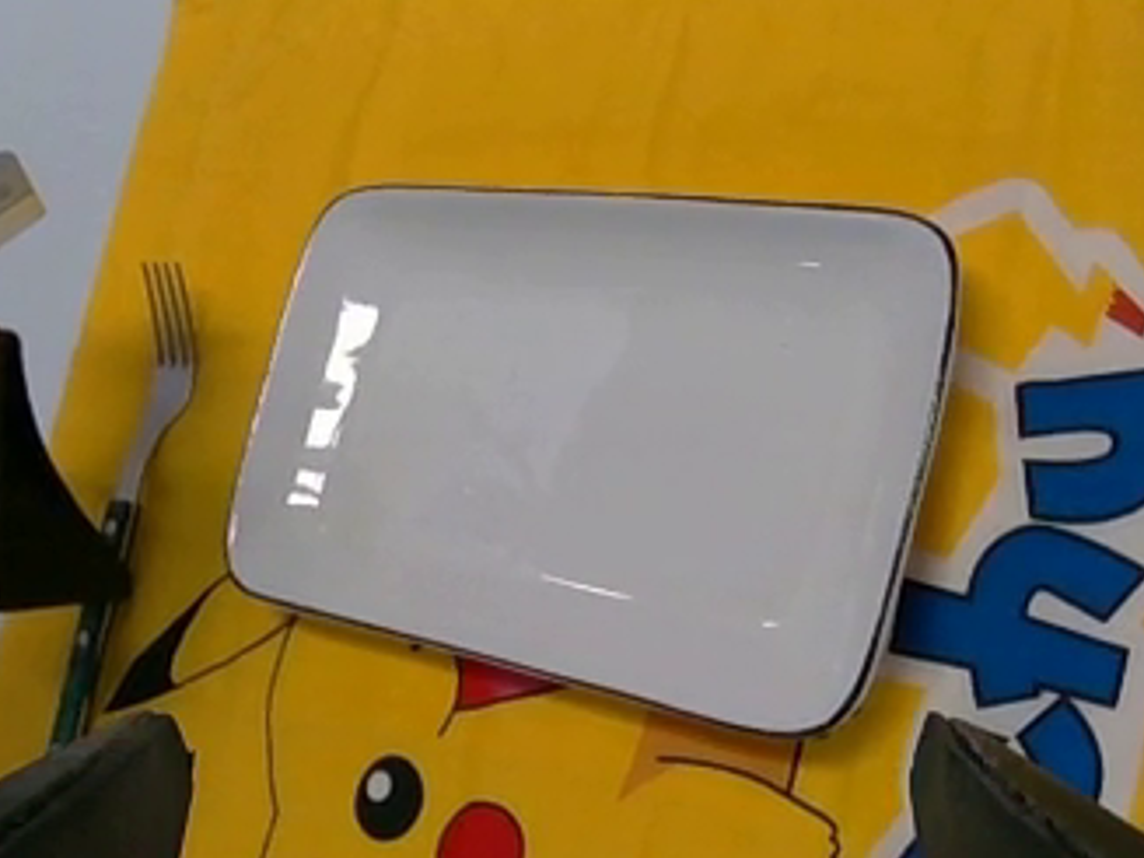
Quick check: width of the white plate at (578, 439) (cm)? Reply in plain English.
The width across the white plate at (578, 439) works out to 15.5cm.
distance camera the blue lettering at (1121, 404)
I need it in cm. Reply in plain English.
Seen from the camera, the blue lettering at (1121, 404) lies at a depth of 37.9cm.
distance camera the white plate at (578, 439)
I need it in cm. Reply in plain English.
From the viewpoint of this photo, the white plate at (578, 439) is 44.1cm away.
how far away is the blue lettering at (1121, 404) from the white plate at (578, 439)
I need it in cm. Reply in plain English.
Taking depth into account, the white plate at (578, 439) and the blue lettering at (1121, 404) are 16.4cm apart.
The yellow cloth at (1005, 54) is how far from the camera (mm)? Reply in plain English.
From the viewpoint of this photo, the yellow cloth at (1005, 54) is 414mm away.
